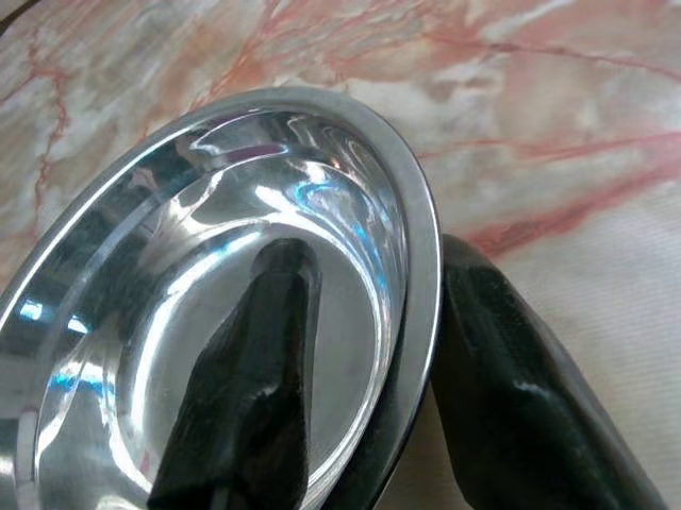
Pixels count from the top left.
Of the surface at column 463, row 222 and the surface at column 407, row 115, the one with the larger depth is the surface at column 407, row 115.
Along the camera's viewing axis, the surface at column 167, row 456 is 6 centimetres out.
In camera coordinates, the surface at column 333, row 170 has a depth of 14 centimetres.
